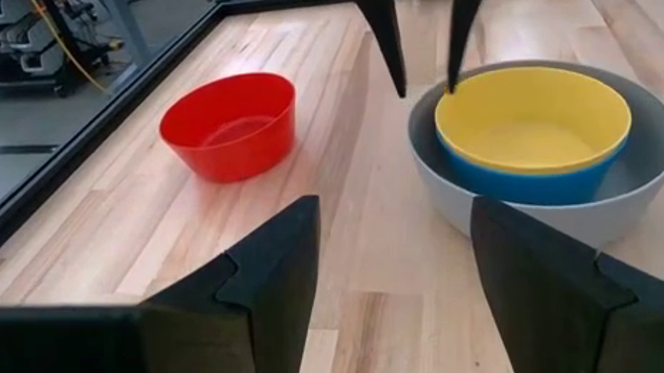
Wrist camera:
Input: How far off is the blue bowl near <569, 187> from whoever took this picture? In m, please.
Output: It's roughly 0.256 metres from the lens.
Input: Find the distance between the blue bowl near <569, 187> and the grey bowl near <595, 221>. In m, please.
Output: Around 0.027 metres, point to point.
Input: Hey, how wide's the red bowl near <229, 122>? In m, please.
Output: About 0.109 metres.
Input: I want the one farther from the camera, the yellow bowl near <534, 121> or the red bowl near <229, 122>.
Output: That would be the red bowl.
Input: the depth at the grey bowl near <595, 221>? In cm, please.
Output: It's about 23.4 centimetres away.
